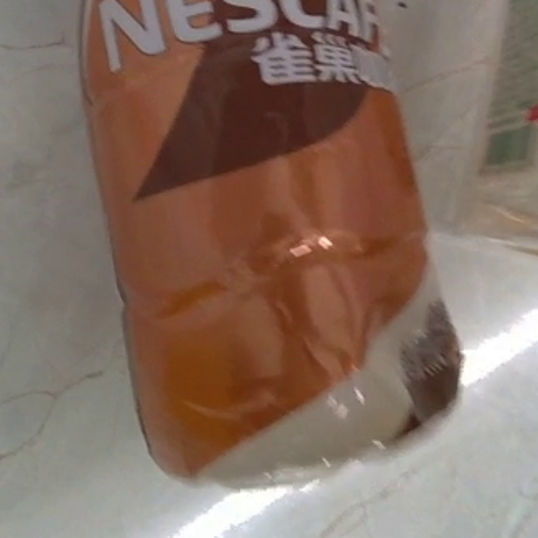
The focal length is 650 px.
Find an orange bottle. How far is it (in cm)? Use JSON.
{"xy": [293, 339], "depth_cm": 8.7}
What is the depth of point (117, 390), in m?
0.146
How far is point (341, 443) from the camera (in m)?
0.088
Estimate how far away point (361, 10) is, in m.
0.102
